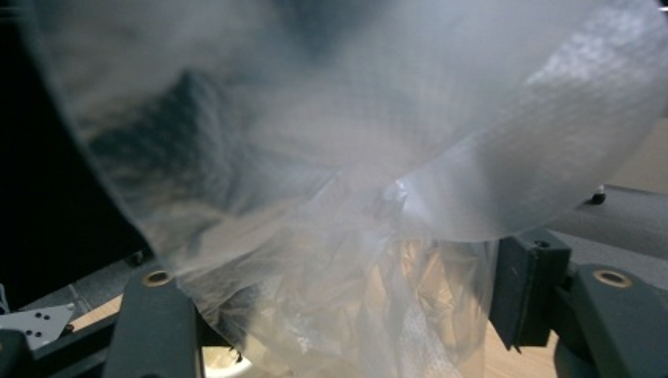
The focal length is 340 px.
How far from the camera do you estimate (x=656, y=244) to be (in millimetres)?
1380

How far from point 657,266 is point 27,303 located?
2371 mm

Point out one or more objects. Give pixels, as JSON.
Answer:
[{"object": "crumpled clear plastic bag", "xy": [331, 235]}]

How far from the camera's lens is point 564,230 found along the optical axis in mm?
1530

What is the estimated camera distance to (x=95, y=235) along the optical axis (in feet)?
4.508

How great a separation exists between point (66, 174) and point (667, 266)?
7.452 feet

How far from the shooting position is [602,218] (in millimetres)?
1582

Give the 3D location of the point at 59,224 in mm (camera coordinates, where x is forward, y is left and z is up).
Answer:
(1291, 1042, -136)

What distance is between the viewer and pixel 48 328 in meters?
0.318

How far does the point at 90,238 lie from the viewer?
1366 millimetres

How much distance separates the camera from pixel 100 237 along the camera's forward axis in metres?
1.386

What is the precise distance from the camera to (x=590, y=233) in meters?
1.488

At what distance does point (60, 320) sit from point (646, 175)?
1.616 m

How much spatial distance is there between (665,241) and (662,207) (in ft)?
1.008

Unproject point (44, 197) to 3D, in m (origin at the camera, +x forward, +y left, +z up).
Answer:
(1.248, 1.060, -0.033)
